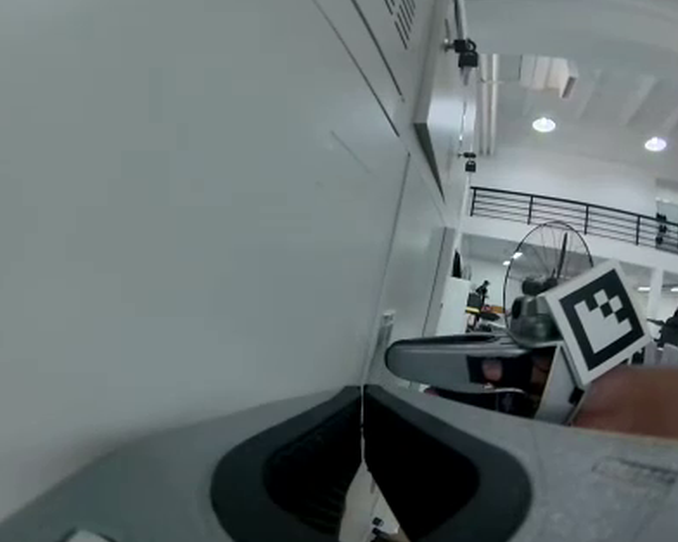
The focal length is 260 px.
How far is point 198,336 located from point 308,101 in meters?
0.101

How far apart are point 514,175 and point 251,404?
21.679ft

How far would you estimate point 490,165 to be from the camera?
5.229 metres

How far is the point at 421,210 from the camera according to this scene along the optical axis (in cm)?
29.0

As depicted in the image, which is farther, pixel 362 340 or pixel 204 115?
pixel 362 340

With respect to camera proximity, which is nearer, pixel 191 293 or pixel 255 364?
pixel 191 293

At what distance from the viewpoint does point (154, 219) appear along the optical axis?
0.062m

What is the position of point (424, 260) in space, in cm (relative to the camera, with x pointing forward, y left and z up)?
(35.4, -12.0, 1.4)

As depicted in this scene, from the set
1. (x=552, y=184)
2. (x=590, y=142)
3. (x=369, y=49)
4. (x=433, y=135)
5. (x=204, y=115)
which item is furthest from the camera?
(x=552, y=184)

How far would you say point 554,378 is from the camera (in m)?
0.127

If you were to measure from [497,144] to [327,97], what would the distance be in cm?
673.2

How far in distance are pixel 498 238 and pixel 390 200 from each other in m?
5.967

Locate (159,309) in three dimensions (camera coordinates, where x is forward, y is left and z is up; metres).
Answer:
(0.068, 0.051, -0.011)

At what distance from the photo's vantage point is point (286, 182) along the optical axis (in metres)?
0.101

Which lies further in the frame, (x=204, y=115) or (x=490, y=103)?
(x=490, y=103)

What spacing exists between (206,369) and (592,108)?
619.0cm

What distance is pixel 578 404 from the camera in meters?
0.118

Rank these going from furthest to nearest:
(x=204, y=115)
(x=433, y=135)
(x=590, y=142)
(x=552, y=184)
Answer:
1. (x=552, y=184)
2. (x=590, y=142)
3. (x=433, y=135)
4. (x=204, y=115)

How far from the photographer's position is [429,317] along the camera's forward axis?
0.455 m

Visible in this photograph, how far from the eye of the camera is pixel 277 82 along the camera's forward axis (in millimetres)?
83

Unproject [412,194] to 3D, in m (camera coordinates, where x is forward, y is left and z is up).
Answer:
(0.249, -0.073, 0.077)

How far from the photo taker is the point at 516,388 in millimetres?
156

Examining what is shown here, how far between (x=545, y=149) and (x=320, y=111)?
21.817ft
